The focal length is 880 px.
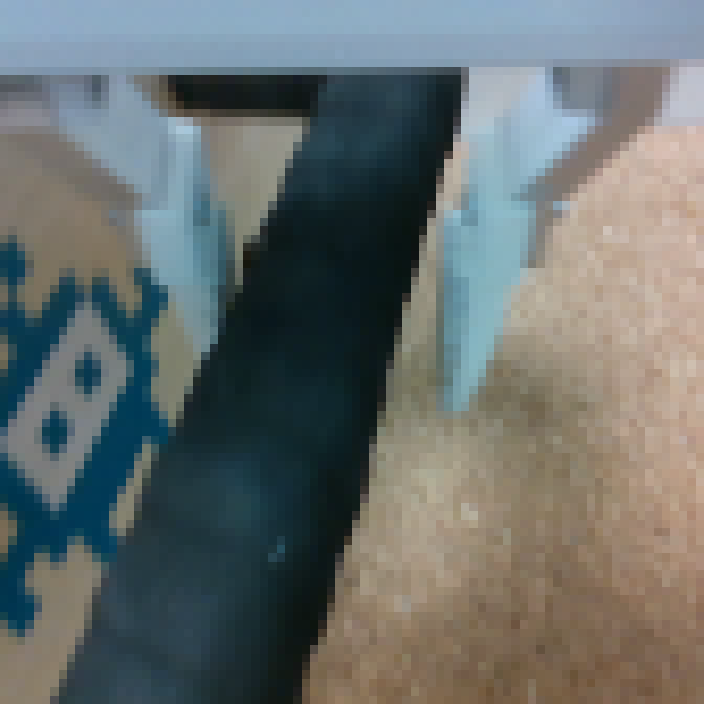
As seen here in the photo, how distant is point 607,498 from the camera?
0.276m

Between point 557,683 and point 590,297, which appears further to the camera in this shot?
point 590,297

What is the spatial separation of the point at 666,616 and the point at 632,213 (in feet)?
0.559

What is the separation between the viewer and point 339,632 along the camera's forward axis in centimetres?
26.9

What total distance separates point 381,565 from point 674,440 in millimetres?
102

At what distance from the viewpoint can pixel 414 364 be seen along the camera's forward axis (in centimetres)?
33.2

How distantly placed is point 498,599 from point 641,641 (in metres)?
0.041

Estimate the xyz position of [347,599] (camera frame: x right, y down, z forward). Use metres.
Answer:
(-0.004, 0.077, 0.275)

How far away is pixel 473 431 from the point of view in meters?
0.305

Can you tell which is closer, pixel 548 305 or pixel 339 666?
pixel 339 666

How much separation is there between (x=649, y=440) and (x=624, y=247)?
0.300 ft

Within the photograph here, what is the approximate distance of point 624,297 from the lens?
328mm

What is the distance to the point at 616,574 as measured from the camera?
260mm

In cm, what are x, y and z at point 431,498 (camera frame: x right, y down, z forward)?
(2.3, 4.8, 29.2)

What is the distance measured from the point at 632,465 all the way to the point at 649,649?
0.197 feet

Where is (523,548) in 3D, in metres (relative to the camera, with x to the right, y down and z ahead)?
(0.050, 0.060, 0.272)

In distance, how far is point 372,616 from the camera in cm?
26.9

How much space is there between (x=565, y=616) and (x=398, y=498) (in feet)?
0.220

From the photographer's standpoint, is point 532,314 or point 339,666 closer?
point 339,666

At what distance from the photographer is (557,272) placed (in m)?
0.345

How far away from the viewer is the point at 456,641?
258 millimetres
